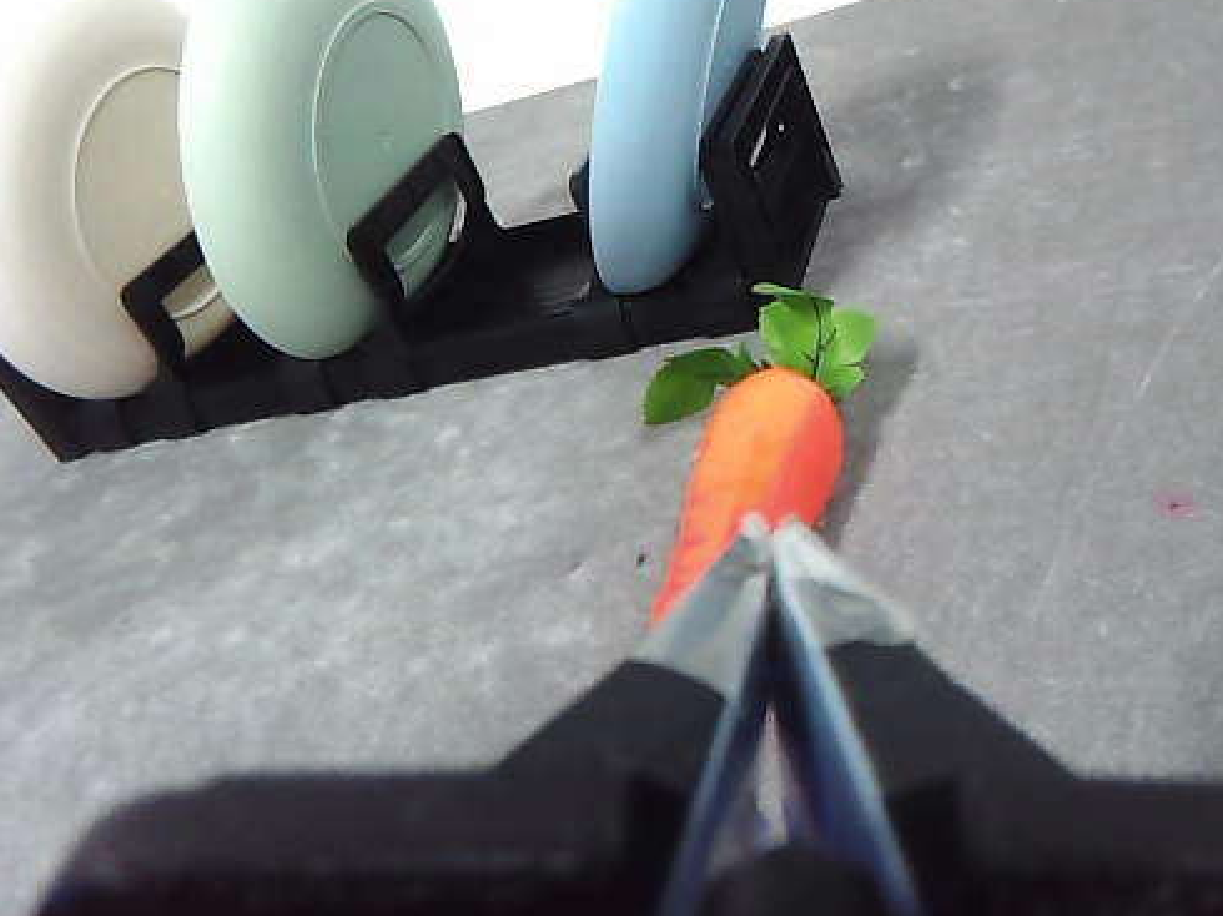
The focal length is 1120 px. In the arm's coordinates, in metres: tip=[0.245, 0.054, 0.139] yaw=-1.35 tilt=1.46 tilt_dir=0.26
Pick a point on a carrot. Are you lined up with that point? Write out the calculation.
Carrot: pixel (760, 460)
Going straight down, the gripper lands: below the picture
Offset right in the picture ≈ -0.030 m
Offset up in the picture ≈ 0.157 m
Picture right, in the arm's axes = (cos(yaw), sin(yaw)) = (cos(-1.35), sin(-1.35)) = (0.219, -0.976)
Picture up, in the arm's axes = (-sin(yaw), cos(yaw)) = (0.976, 0.219)
Move = offset right × picture right + offset up × picture up = -0.030 × (0.219, -0.976) + 0.157 × (0.976, 0.219) = (0.147, 0.064) m
Target = tip + move = (0.245, 0.054) + (0.147, 0.064) = (0.392, 0.118) m
Length of the move = √(0.147² + 0.064²) = 0.160 m
Lined up (within 0.02 m)? 0.160 ≥ 0.02, so no
